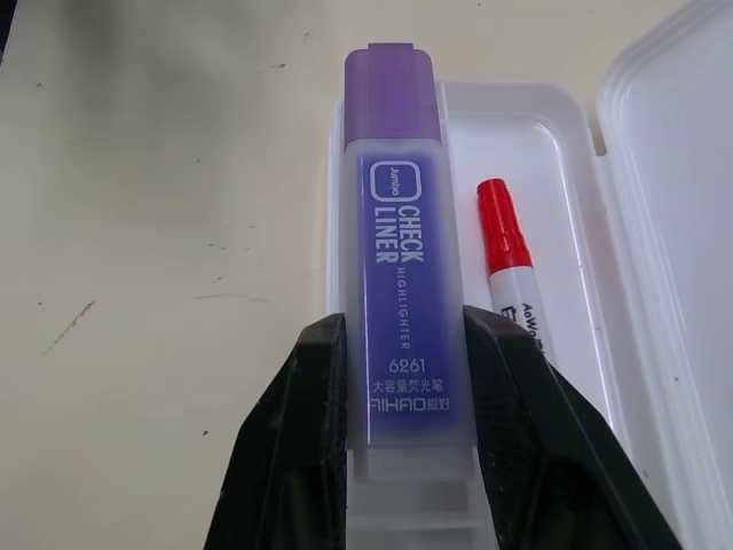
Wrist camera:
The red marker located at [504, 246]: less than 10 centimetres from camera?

No

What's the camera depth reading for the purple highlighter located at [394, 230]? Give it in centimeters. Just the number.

10.1

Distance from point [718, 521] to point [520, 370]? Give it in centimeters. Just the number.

9.6

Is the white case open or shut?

It is open.

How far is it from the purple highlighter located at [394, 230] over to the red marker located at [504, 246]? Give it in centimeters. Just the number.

6.2

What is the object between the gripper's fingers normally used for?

It is normally used for marking important text so that it stands out.

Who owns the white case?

The photo can't tell.

